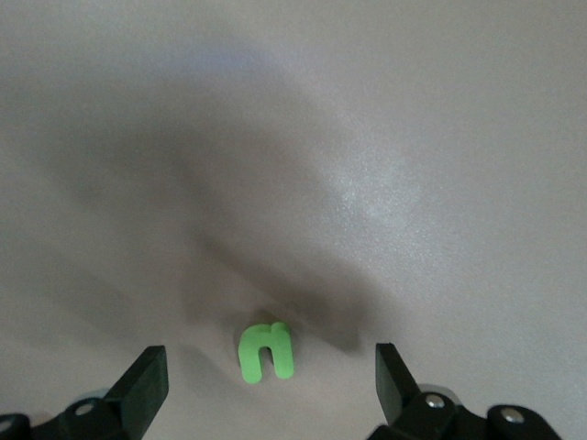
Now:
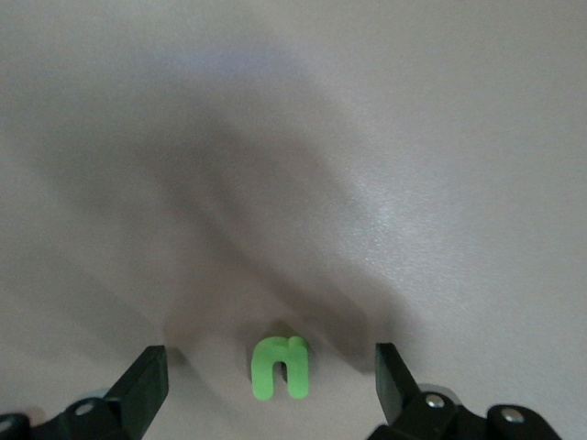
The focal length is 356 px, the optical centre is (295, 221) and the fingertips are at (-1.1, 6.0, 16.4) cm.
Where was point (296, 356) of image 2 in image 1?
[280, 341]
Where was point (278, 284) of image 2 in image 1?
[259, 272]
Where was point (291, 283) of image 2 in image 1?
[270, 272]
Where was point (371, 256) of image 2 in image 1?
[344, 243]
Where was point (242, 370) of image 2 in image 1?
[231, 358]
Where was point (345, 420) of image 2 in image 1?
[332, 394]
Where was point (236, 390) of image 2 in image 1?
[226, 375]
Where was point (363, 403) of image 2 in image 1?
[348, 377]
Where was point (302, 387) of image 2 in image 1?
[287, 368]
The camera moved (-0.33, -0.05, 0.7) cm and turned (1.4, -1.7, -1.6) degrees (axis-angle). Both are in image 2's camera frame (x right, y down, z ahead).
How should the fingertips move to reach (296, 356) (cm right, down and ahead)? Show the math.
Same point in image 1: (280, 341)
Lens distortion: small
Corrected for the turn = (280, 341) rotated by (-1.4, 1.7, 1.6) degrees = (287, 350)
Parallax in x = 287 − 296 = -9 px, too small to triangulate
Depth by eye ≈ 14.3 cm
Right of the camera = (x − centre x) × depth / focal length = (296 − 295) × 14.3 / 356 = 0.0 cm
Down from the camera = (y − centre y) × depth / focal length = (356 − 221) × 14.3 / 356 = 5.4 cm
From the fingertips = (right, down, depth) − fingertips = (0.0, 5.4, 14.3) − (-1.1, 6.0, 16.4) = (1.1, -0.6, -2.1) cm
Between the fingers? yes
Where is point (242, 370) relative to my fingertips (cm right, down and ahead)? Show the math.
Same point in image 1: (231, 358)
Lens distortion: small
Corrected for the turn = (231, 358) rotated by (-1.4, 1.7, 1.6) degrees = (237, 366)
Parallax in x = 237 − 242 = -5 px, too small to triangulate
Depth by eye ≈ 15.1 cm
Right of the camera = (x − centre x) × depth / focal length = (242 − 295) × 15.1 / 356 = -2.2 cm
Down from the camera = (y − centre y) × depth / focal length = (370 − 221) × 15.1 / 356 = 6.3 cm
From the fingertips = (right, down, depth) − fingertips = (-2.2, 6.3, 15.1) − (-1.1, 6.0, 16.4) = (-1.1, 0.3, -1.3) cm
Between the fingers? yes
